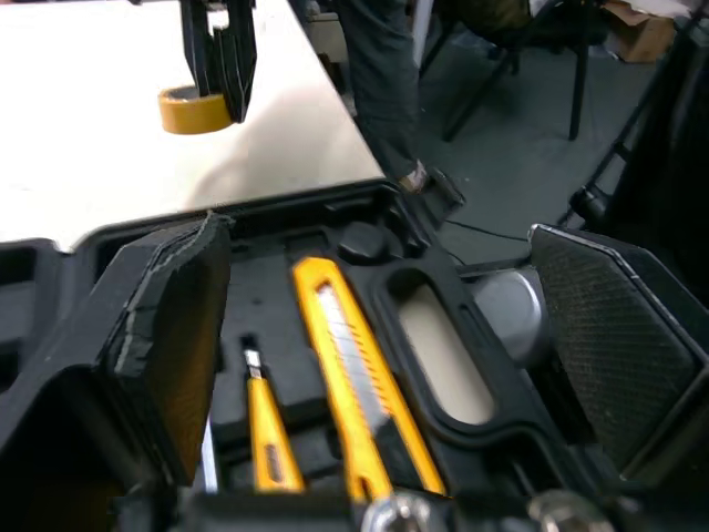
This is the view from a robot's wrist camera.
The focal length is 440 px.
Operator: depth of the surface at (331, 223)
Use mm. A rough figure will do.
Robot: 273
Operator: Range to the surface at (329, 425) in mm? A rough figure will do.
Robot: 193
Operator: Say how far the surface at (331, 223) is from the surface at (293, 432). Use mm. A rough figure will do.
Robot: 130
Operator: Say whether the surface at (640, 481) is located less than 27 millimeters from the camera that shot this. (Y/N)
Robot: N
